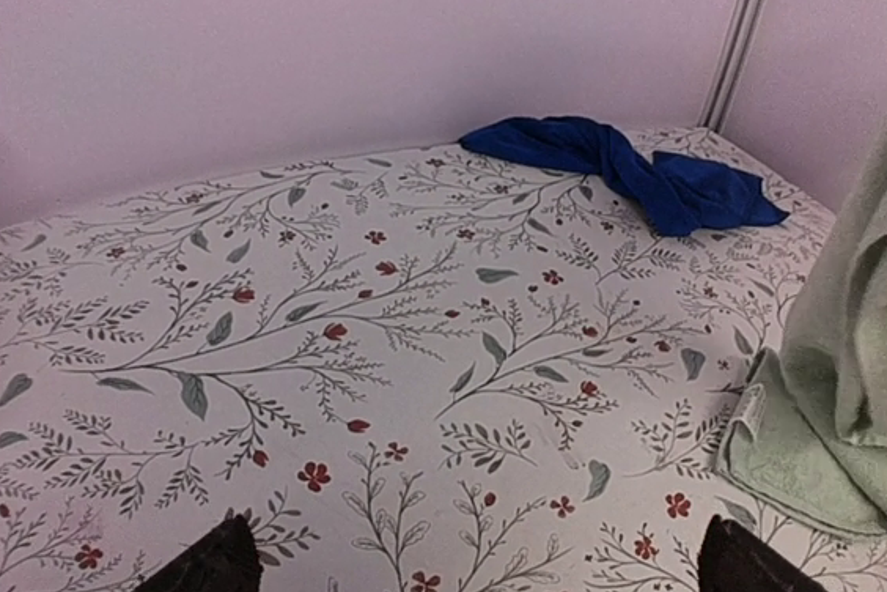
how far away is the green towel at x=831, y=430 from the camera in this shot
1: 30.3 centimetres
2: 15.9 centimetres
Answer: 1
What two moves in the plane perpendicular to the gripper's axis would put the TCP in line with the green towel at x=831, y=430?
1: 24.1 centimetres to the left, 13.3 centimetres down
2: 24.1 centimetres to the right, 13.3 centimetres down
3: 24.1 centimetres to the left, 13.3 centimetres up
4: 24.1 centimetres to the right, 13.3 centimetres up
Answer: 2
